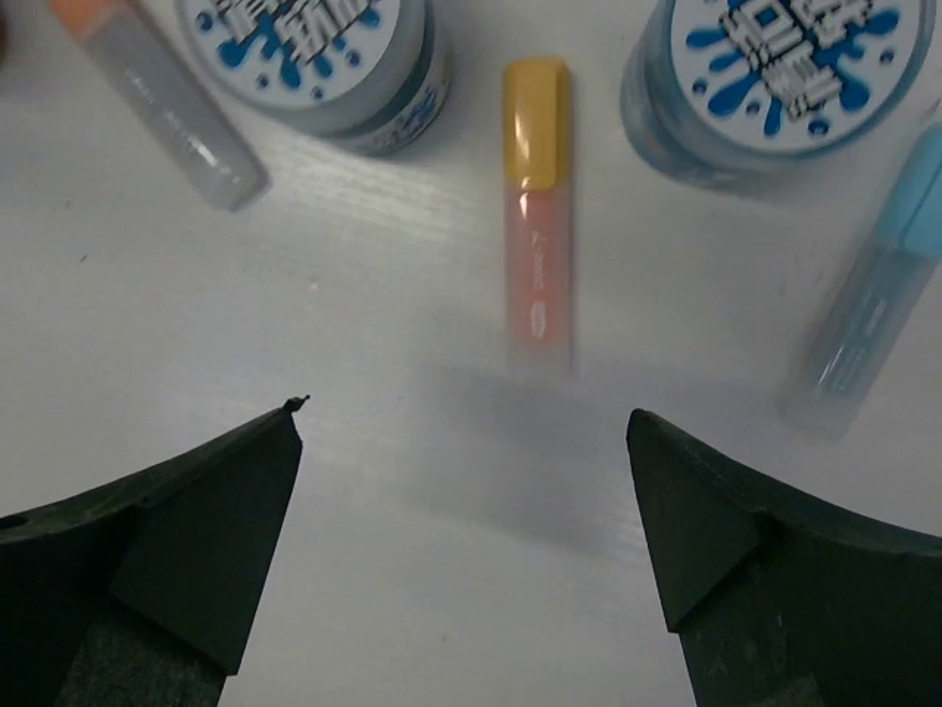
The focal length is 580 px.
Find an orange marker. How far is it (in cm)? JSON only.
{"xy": [537, 206], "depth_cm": 20.5}
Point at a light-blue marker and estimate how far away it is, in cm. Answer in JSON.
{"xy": [875, 286], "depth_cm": 20.4}
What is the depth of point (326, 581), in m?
0.256
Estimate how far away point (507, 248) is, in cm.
21.8
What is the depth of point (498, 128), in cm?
21.4
